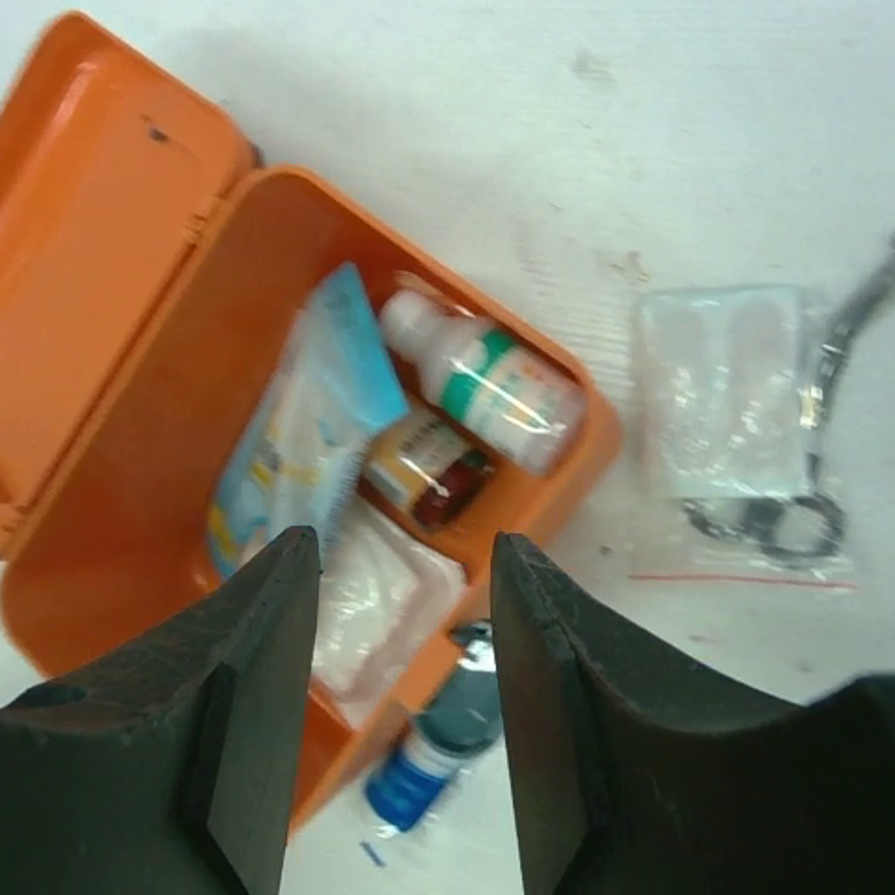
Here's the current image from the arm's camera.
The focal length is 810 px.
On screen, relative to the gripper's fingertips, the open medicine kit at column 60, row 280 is higher.
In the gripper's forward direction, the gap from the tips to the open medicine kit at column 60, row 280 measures 21.3 cm.
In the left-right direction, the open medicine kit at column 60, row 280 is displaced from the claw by 16.0 cm to the left.
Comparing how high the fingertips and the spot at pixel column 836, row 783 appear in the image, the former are higher.
